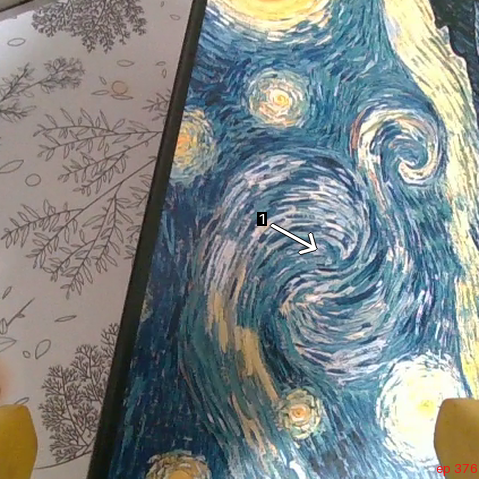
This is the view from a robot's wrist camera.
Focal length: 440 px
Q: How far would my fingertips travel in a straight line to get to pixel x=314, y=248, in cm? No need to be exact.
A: 6
